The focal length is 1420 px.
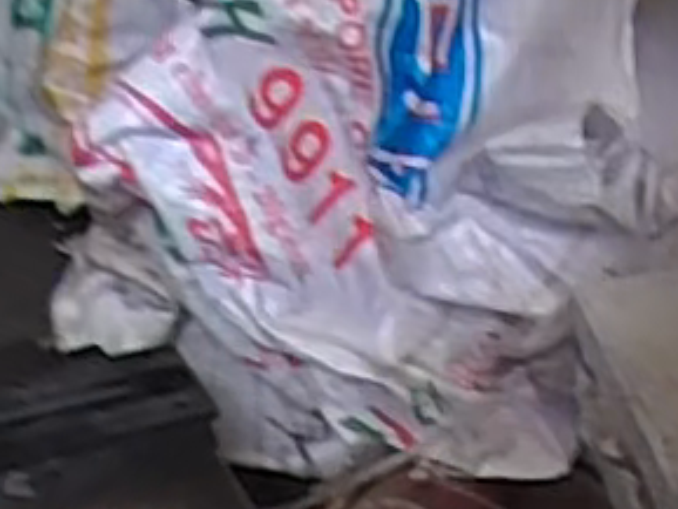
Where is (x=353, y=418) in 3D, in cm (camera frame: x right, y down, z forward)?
(1.1, 13.2, 113.8)

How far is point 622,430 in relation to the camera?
938 millimetres

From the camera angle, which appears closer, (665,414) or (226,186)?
(665,414)

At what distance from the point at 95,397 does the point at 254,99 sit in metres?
0.25

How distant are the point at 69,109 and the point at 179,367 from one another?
76.5 cm

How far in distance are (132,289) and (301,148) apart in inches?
11.27

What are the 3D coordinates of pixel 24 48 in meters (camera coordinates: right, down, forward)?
(-0.375, -0.248, 1.775)

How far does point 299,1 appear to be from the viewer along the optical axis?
1.04 meters

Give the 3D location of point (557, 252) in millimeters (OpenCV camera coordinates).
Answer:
(168, -2, 1086)

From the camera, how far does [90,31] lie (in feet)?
5.64

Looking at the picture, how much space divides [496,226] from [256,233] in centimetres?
18.1

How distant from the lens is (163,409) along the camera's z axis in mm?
971

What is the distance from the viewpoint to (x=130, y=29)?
1.72 meters

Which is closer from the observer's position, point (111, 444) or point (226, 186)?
point (111, 444)

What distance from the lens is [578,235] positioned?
1072 millimetres

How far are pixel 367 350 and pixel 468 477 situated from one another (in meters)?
0.13

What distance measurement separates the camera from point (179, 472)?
3.120ft

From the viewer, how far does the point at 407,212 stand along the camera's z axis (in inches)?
42.43

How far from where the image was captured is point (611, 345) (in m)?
0.94

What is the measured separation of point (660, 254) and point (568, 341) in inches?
3.74
